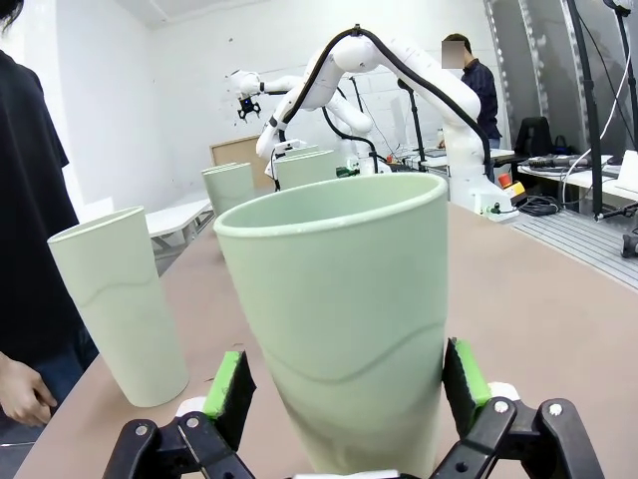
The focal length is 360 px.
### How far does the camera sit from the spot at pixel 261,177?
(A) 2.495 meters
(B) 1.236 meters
A

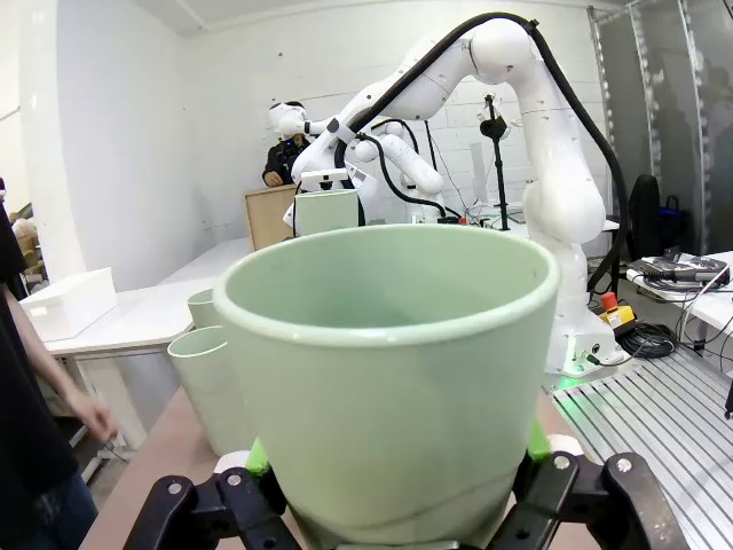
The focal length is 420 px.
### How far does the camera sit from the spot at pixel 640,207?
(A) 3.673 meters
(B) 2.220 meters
B

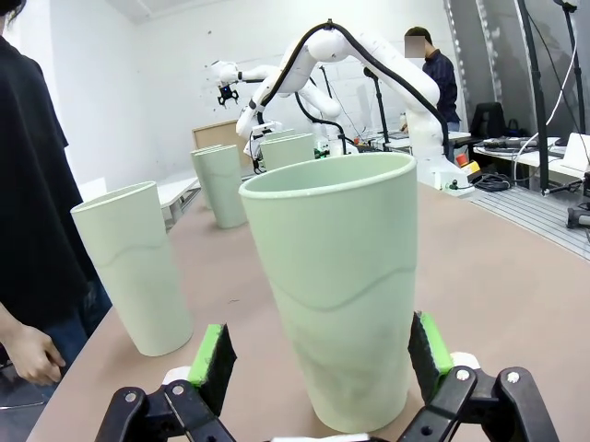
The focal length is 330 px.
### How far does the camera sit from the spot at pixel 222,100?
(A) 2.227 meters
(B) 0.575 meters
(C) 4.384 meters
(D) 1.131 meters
A

